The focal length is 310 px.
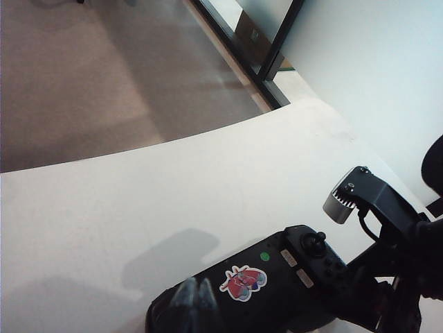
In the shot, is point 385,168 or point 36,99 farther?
point 36,99

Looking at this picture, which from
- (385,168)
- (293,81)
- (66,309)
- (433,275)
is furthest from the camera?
(293,81)

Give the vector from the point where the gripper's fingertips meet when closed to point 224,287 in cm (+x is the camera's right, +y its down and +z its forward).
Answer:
(0.7, 7.7, 20.8)

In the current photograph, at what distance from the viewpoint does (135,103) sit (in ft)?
4.876

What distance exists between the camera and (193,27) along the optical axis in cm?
206.8

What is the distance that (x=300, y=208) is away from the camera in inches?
17.09

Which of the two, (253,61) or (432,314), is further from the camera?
(253,61)

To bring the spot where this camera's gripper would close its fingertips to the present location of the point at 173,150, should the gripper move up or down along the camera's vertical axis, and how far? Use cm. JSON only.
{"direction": "up", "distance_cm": 6.1}

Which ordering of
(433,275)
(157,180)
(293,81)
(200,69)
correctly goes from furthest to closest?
(293,81) → (200,69) → (157,180) → (433,275)

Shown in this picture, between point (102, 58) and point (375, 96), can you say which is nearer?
point (375, 96)

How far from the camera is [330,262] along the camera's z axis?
1.131ft

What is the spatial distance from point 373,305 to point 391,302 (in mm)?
29

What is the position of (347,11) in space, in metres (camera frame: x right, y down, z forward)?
(0.500, -0.644, 1.313)

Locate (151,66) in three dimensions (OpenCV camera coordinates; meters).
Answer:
(-0.407, -0.541, 1.687)

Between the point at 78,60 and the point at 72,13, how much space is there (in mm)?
412

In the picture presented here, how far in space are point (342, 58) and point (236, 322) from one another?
1349mm

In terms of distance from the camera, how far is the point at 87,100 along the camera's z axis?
1403 millimetres

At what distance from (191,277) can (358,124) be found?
1273 mm

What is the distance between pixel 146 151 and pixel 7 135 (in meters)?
1.063

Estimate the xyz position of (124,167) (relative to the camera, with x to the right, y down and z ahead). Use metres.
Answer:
(-0.124, 0.000, 0.378)

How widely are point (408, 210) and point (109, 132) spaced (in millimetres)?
1260

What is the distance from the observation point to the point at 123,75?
1.573 m

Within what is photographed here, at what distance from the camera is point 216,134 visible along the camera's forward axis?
0.467m

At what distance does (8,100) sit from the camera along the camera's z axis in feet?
4.179

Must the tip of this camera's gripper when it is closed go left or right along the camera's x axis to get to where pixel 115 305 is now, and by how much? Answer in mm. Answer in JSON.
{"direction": "left", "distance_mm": 93}

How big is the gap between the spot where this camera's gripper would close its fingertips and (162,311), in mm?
189

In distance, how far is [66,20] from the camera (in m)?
1.690
